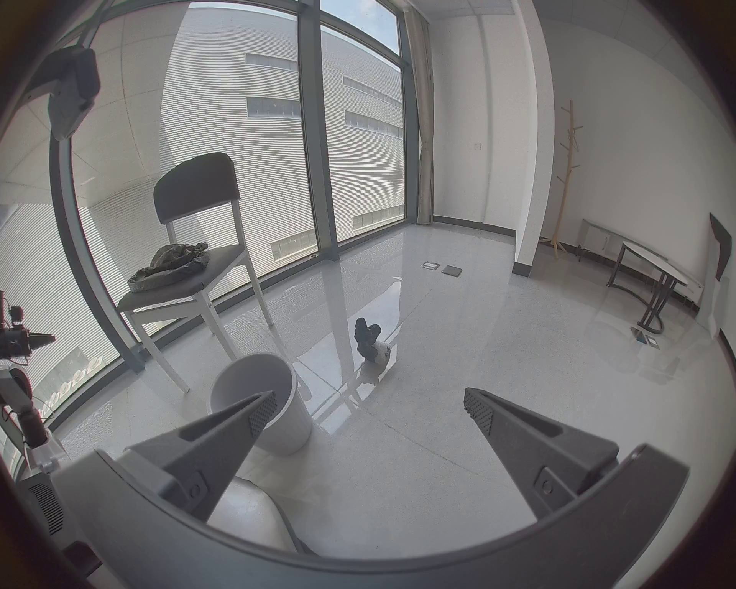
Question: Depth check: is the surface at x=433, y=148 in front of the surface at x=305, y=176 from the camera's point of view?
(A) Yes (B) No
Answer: (B) No

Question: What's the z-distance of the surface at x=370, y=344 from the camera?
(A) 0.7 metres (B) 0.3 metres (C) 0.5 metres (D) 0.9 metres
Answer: (A) 0.7 metres

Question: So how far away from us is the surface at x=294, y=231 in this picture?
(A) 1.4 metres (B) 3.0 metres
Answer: (A) 1.4 metres

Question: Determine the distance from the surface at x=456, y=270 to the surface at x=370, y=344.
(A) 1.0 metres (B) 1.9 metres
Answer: (A) 1.0 metres

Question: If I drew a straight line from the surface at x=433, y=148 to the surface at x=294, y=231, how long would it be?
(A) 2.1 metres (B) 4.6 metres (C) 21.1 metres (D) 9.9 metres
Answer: (A) 2.1 metres

